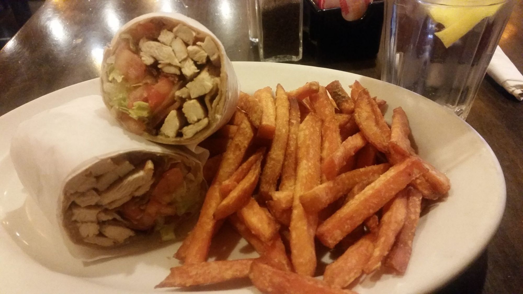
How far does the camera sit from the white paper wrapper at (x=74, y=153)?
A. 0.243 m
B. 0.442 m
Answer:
A
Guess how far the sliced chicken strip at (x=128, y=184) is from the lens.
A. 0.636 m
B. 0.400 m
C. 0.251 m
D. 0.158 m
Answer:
C
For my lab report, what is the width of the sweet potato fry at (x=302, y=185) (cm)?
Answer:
1.4 cm.
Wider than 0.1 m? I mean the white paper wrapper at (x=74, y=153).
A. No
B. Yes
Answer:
A
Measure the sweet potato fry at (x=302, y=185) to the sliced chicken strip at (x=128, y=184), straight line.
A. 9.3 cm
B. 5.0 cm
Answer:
A
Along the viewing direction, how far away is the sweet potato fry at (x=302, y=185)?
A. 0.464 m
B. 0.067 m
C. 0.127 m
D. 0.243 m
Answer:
D
